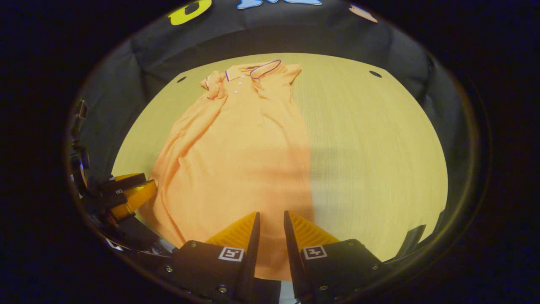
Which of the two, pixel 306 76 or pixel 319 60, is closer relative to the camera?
pixel 306 76

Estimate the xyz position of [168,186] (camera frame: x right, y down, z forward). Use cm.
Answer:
(-19.6, 6.7, 19.9)

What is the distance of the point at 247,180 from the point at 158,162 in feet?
0.722

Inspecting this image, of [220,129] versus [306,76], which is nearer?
[220,129]

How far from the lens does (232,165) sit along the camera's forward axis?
0.671ft

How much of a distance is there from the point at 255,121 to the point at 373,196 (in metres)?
0.247

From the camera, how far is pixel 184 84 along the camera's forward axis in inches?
16.81

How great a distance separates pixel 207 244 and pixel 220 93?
1.083ft

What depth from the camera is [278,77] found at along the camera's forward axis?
0.290 meters

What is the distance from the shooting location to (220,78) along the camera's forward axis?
32.3 centimetres

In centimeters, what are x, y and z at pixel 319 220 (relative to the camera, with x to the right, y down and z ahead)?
(6.5, 9.8, 15.3)

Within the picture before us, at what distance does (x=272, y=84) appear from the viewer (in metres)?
0.282

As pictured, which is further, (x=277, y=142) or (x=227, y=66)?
(x=227, y=66)

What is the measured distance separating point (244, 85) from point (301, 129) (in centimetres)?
21.9

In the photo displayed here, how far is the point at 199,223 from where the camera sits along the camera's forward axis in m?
0.164

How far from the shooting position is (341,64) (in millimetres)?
353

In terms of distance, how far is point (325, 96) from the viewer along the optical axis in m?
0.258

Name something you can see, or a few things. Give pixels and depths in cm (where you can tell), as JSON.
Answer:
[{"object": "collar", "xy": [253, 69]}, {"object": "shirt", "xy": [240, 152], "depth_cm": 21.4}]
